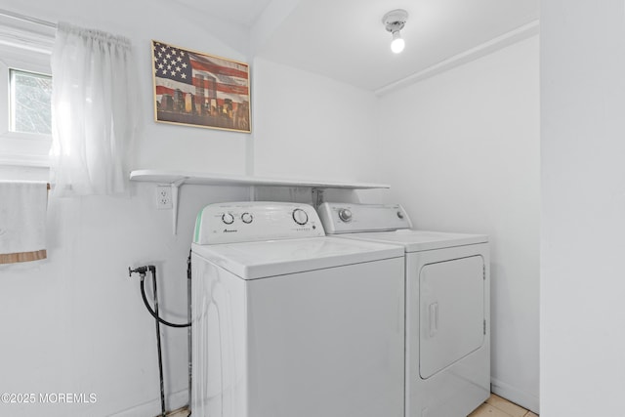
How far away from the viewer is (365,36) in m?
1.68

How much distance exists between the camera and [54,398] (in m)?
1.32

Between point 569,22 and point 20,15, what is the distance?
198 centimetres

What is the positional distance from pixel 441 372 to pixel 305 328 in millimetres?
869

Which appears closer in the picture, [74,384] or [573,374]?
[573,374]

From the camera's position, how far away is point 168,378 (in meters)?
1.59

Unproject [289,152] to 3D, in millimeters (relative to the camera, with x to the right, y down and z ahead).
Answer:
(-160, -388, 1994)

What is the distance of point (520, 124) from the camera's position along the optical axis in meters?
1.64

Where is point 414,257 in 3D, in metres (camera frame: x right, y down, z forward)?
(0.45, 0.22, 1.27)

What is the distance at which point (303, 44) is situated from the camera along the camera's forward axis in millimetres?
1727

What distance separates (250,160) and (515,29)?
5.55 ft

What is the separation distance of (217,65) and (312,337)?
1625mm

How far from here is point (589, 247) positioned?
475 mm

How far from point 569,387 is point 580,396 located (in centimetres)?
2

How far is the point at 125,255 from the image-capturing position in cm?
149

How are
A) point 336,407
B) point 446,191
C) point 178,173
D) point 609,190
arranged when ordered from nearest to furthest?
1. point 609,190
2. point 336,407
3. point 178,173
4. point 446,191

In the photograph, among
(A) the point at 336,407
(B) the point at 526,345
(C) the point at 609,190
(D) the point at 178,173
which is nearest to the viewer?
(C) the point at 609,190

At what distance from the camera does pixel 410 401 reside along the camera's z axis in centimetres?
124

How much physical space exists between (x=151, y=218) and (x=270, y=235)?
2.15 ft

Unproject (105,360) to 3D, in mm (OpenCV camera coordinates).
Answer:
(-1032, 761, 1431)

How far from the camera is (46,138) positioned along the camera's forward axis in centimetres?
136

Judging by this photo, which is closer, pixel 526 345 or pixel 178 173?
pixel 178 173
